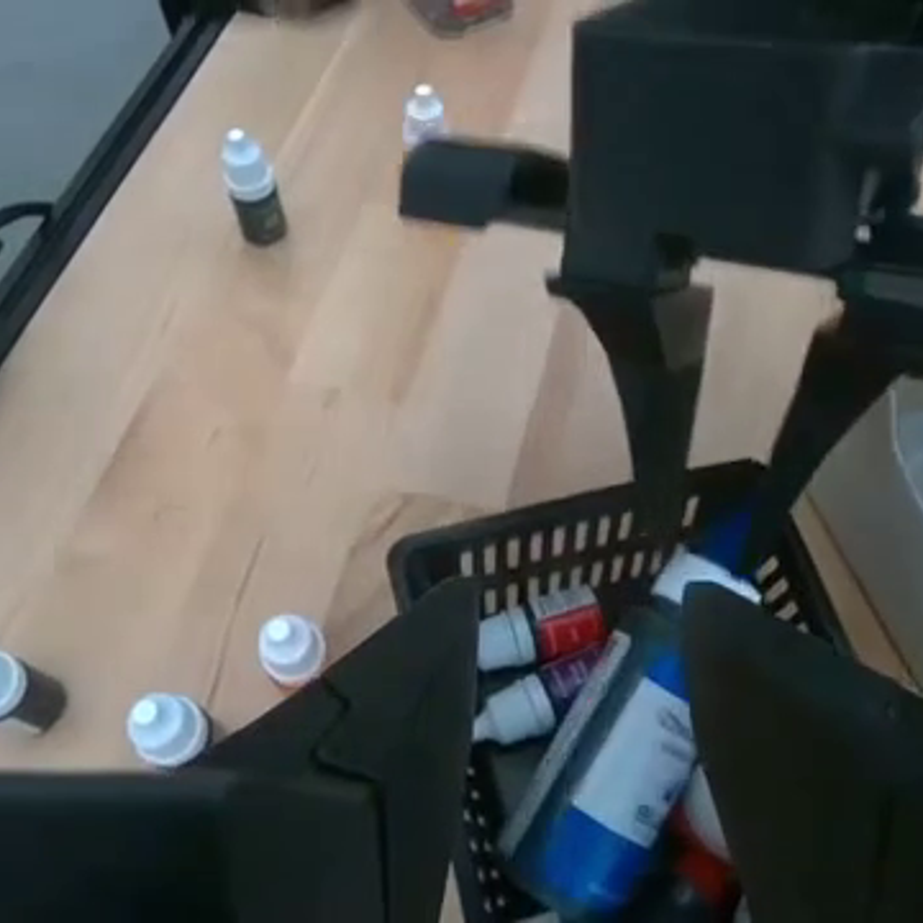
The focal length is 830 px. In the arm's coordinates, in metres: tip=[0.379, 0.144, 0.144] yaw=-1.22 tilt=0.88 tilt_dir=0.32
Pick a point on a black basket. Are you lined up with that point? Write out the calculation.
Black basket: pixel (539, 549)
Spot straight below the gripper: (541, 775)
Offset right in the image ≈ 0.001 m
Offset up in the image ≈ 0.063 m
Image right, in the arm's axes = (cos(yaw), sin(yaw)) = (cos(-1.22), sin(-1.22)) = (0.344, -0.939)
Image up, in the arm's axes = (-sin(yaw), cos(yaw)) = (0.939, 0.344)
Move = offset right * image right + offset up * image up = 0.001 * (0.344, -0.939) + 0.063 * (0.939, 0.344) = (0.060, 0.021) m
Target = tip + move = (0.379, 0.144) + (0.060, 0.021) = (0.439, 0.165) m
Distance to move = sqrt(0.060^2 + 0.021^2) = 0.064 m
Lined up (within 0.02 m)? 0.064 >= 0.02, so no
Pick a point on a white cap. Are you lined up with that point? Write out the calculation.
White cap: pixel (170, 731)
Spot straight below the gripper: (541, 775)
Offset right in the image ≈ -0.094 m
Offset up in the image ≈ 0.008 m
Image right, in the arm's axes = (cos(yaw), sin(yaw)) = (cos(-1.22), sin(-1.22)) = (0.344, -0.939)
Image up, in the arm's axes = (-sin(yaw), cos(yaw)) = (0.939, 0.344)
Move = offset right * image right + offset up * image up = -0.094 * (0.344, -0.939) + 0.008 * (0.939, 0.344) = (-0.025, 0.091) m
Target = tip + move = (0.379, 0.144) + (-0.025, 0.091) = (0.354, 0.235) m
Distance to move = sqrt((-0.025)^2 + 0.091^2) = 0.094 m
Lined up (within 0.02 m)? 0.094 >= 0.02, so no
